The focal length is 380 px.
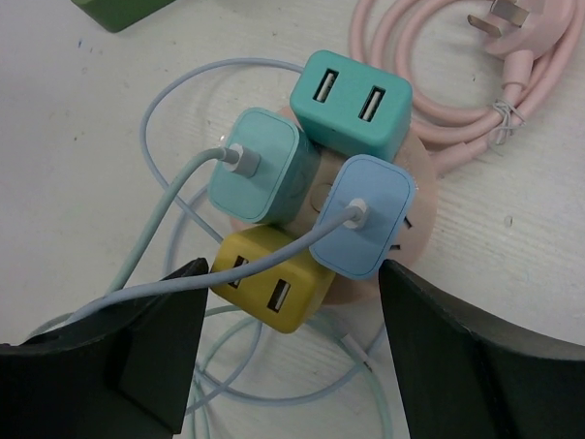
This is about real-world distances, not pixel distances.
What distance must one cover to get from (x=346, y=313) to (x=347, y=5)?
6.71 inches

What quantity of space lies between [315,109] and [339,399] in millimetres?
154

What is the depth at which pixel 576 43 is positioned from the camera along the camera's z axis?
6.84 inches

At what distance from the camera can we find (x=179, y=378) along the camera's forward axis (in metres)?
0.115

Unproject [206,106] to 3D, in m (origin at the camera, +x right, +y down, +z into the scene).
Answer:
(-0.051, -0.068, 0.229)

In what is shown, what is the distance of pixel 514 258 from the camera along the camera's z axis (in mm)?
187

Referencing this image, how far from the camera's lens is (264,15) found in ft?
0.732

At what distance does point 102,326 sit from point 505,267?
18.1 centimetres

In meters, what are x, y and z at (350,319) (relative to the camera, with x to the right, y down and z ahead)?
(0.031, 0.054, 0.204)

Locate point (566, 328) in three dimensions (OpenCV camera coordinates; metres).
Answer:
(0.133, 0.053, 0.180)

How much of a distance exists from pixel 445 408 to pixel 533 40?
0.550ft

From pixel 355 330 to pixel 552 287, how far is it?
9.9 cm

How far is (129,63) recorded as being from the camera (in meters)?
0.243

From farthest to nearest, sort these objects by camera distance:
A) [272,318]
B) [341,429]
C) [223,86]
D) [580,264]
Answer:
[223,86] → [341,429] → [580,264] → [272,318]

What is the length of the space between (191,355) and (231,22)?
19.1 cm

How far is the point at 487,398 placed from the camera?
6.5 cm

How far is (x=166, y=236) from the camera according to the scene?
9.06 inches

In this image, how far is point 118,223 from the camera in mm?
240

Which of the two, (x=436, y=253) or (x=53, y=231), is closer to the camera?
(x=436, y=253)

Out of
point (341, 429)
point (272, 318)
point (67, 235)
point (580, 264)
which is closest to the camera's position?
point (272, 318)

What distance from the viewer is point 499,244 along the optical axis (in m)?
0.189

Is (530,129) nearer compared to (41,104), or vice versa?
(530,129)
